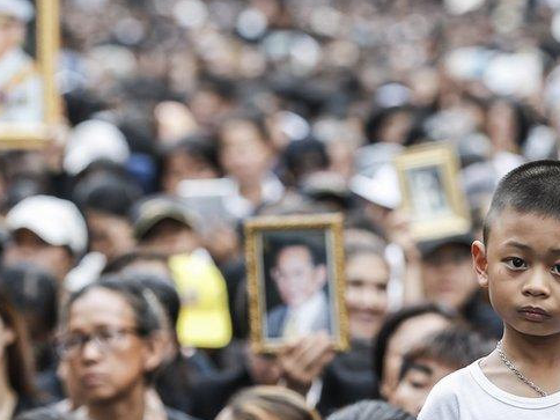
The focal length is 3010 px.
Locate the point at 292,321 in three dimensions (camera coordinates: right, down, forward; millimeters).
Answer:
(48, 438, 11849)

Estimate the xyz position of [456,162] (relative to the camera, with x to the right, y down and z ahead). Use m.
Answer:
(0.96, -0.26, 16.43)

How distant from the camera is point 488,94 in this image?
85.2 feet

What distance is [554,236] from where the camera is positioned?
6013mm

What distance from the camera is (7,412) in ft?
38.6

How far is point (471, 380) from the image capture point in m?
6.24

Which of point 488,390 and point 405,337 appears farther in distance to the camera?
point 405,337

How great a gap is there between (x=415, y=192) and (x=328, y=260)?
157 inches

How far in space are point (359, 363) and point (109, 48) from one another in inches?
1006

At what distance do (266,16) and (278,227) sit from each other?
3267 centimetres

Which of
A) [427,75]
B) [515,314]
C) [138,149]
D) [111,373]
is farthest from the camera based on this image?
[427,75]

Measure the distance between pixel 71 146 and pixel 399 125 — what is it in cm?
307

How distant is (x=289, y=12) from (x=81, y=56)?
35.5ft

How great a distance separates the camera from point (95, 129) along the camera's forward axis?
73.5 feet

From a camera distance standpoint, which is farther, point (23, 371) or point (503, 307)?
point (23, 371)

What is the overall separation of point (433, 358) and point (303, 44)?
29.9 metres

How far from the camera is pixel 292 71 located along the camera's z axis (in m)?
35.5

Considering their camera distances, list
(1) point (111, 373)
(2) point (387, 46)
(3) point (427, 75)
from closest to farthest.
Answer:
(1) point (111, 373)
(3) point (427, 75)
(2) point (387, 46)

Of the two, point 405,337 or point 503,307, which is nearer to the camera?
point 503,307

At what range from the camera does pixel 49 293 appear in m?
13.7

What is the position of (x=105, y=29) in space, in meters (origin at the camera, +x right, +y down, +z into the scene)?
(-2.53, -2.63, 43.81)

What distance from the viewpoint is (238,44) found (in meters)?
38.8

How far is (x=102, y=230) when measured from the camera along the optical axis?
16844mm
